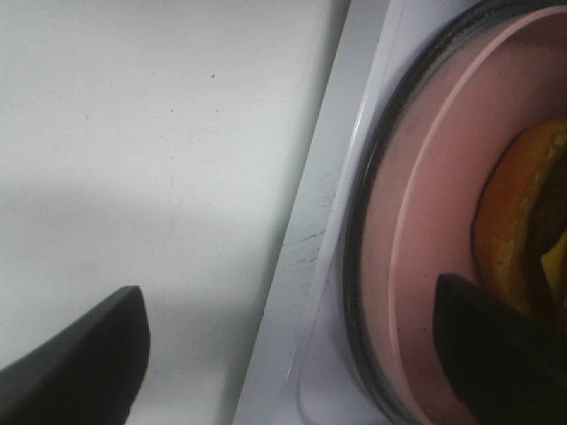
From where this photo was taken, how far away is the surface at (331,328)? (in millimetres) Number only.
195

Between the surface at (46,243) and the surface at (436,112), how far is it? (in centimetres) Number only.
15.0

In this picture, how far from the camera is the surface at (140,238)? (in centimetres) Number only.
18.6

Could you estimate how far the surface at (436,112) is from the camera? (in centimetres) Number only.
15.5

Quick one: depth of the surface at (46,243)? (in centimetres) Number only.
16.7

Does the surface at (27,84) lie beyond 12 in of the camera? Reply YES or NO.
NO.

